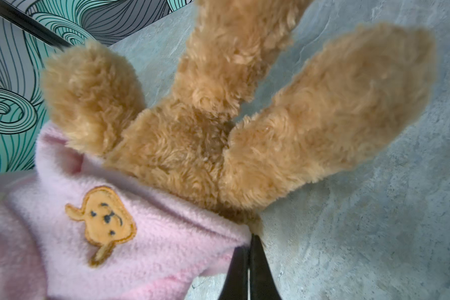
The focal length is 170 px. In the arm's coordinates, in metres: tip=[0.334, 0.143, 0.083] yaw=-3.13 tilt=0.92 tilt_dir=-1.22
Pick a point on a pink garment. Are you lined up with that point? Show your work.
Pink garment: at (182, 245)
Going straight down, the gripper lands at: (246, 244)
Gap right in the picture ≈ -0.023 m
Gap up in the picture ≈ 0.001 m
Picture right, in the arm's axes = (cos(yaw), sin(yaw)) = (cos(-3.13), sin(-3.13)) = (-1.000, -0.012)
Picture up, in the arm's axes = (-sin(yaw), cos(yaw)) = (0.012, -1.000)
Move = gap right · picture right + gap up · picture up = -0.023 · (-1.000, -0.012) + 0.001 · (0.012, -1.000) = (0.023, -0.001) m
New position = tip + move = (0.334, 0.143) + (0.023, -0.001) = (0.357, 0.142) m
Length of the move = √(0.023² + (-0.001)²) = 0.023 m
Lined up (within 0.02 m)? 0.023 ≥ 0.02, so no
